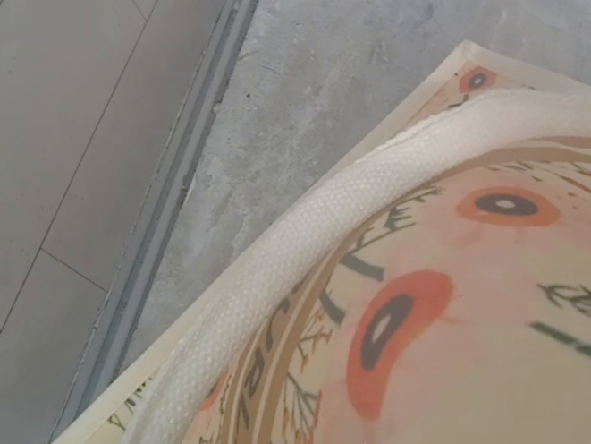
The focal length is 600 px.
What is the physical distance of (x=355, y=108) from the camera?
497mm

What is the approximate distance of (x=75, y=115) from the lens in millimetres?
484

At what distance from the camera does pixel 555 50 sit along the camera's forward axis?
1.533ft

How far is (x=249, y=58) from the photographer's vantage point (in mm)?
553

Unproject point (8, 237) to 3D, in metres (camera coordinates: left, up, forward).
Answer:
(0.193, -0.006, 0.449)

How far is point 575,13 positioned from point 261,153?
0.961 ft

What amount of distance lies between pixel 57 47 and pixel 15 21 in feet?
0.12

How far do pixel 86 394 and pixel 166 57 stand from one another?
0.908ft

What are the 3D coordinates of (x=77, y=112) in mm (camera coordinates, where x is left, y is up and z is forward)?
(165, 82, 485)

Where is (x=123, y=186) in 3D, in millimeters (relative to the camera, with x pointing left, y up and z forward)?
(144, 32, 545)

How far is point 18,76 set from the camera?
1.420 ft

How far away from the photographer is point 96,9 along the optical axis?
484 mm

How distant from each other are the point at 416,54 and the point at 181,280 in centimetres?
25.9

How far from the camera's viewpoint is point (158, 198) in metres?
0.56

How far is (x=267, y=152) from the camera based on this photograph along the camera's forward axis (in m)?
0.50

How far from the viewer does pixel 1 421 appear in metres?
0.47
